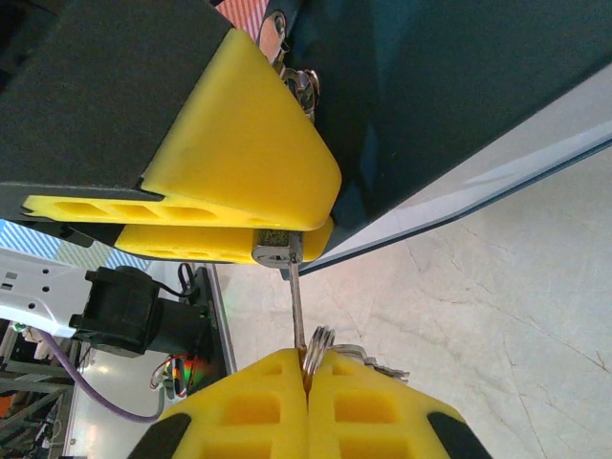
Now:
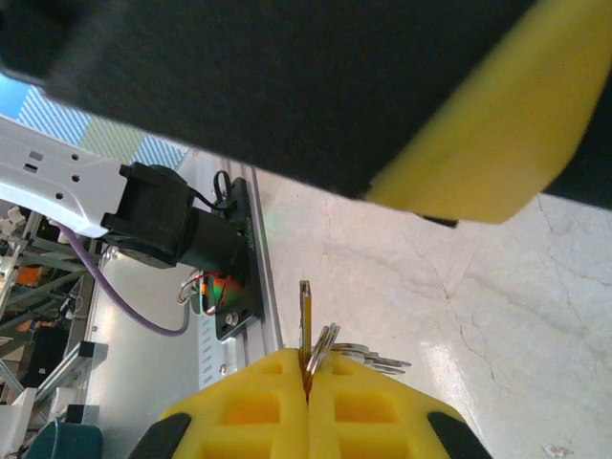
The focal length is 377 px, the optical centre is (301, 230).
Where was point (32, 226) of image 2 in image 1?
[5, 349]
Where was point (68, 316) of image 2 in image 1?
[44, 445]
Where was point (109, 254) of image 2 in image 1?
[87, 361]
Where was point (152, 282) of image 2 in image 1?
[129, 379]
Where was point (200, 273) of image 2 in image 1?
[170, 358]
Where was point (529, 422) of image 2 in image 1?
hidden
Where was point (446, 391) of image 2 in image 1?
hidden
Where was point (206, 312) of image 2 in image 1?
[178, 395]
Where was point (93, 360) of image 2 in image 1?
out of view
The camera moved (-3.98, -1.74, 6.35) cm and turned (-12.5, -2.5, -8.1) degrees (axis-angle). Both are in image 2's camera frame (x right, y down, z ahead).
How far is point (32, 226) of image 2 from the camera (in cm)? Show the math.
Same point in image 1: (5, 349)
Lens distortion: small
With the camera's turn undone = (5, 349) rotated by (12.5, 2.5, 8.1) degrees = (32, 223)
Parallax in y = 223 - 226 = -3 px, too small to triangulate
Estimated depth ~ 316.4 cm
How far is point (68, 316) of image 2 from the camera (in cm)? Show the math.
Same point in image 1: (44, 445)
Lens distortion: small
With the camera's turn undone = (44, 445) rotated by (12.5, 2.5, 8.1) degrees = (68, 311)
Parallax in y = 311 - 316 = -5 px, too small to triangulate
Estimated depth ~ 322.1 cm
